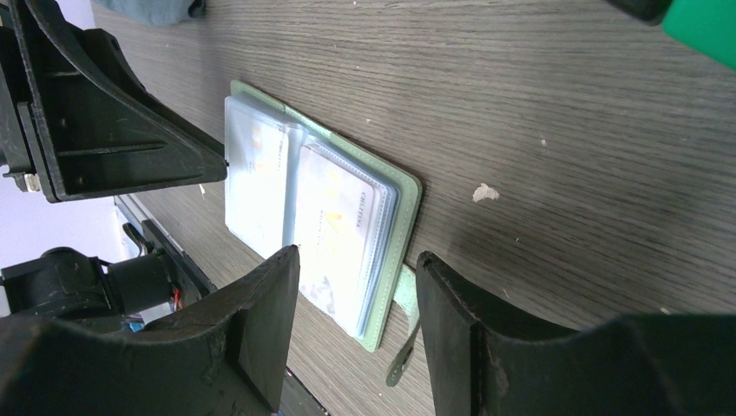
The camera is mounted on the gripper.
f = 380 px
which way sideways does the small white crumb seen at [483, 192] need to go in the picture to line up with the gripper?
Left

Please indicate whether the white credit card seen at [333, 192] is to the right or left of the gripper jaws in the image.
Left

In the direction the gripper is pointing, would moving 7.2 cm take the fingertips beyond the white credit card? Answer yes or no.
Yes

